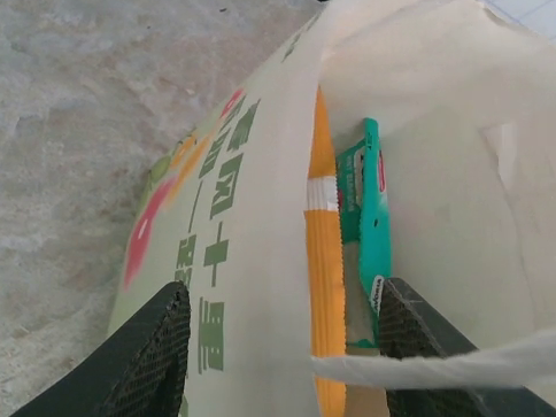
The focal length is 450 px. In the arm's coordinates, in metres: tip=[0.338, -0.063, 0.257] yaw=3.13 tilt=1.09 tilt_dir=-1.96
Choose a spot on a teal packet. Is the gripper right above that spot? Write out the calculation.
Teal packet: at (361, 168)
Going straight down, the gripper lands at: (269, 307)
Gap right in the image ~ 0.131 m
Gap up in the image ~ 0.107 m
Image right, in the arm's axes = (cos(yaw), sin(yaw)) = (cos(3.13), sin(3.13)) = (-1.000, 0.012)
Image up, in the arm's axes = (-sin(yaw), cos(yaw)) = (-0.012, -1.000)
Move = gap right * image right + gap up * image up = 0.131 * (-1.000, 0.012) + 0.107 * (-0.012, -1.000) = (-0.132, -0.105) m
New position = tip + move = (0.338, -0.063) + (-0.132, -0.105) = (0.206, -0.168) m
Distance to move = sqrt((-0.132)**2 + (-0.105)**2) = 0.169 m
Lined up (within 0.02 m)? 0.169 >= 0.02, so no
